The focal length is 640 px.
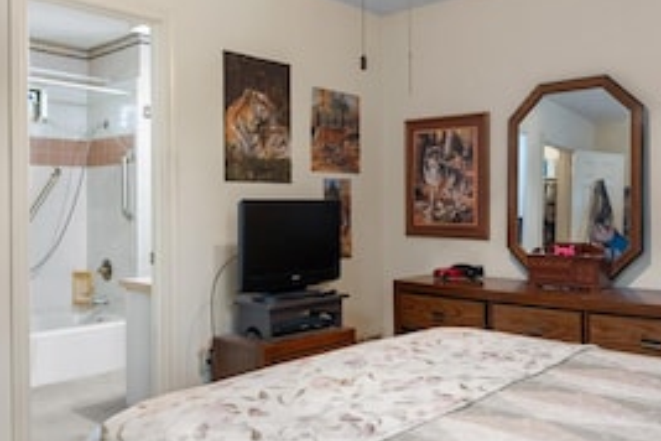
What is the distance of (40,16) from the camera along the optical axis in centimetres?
441

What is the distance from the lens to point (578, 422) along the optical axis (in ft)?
4.56

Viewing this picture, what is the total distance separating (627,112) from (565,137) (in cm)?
34

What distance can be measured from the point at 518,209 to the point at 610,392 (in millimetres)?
2165

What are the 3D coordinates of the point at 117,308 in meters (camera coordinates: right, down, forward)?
(-1.70, 0.70, 5.23)

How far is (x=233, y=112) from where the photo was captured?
3.49 m

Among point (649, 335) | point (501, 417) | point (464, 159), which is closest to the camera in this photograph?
point (501, 417)

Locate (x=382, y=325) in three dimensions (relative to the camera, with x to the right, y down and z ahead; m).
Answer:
(0.36, 0.71, 4.39)

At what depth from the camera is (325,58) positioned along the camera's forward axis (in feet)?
13.1

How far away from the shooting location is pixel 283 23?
12.3 feet

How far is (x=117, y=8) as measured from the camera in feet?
9.62

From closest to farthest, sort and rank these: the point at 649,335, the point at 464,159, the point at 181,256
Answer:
the point at 649,335, the point at 181,256, the point at 464,159

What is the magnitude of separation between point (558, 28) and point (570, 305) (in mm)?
1557

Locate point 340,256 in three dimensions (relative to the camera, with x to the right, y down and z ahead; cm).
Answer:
(7, 21, 389)

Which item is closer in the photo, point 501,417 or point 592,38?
point 501,417

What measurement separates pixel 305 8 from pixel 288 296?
5.71ft

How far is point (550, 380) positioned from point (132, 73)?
4199 millimetres

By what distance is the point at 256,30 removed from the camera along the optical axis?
3.59 meters

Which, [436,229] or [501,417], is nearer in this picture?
[501,417]

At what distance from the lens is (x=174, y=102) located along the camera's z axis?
126 inches

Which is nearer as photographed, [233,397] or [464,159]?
[233,397]

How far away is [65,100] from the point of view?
5294mm

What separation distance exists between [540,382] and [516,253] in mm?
2052
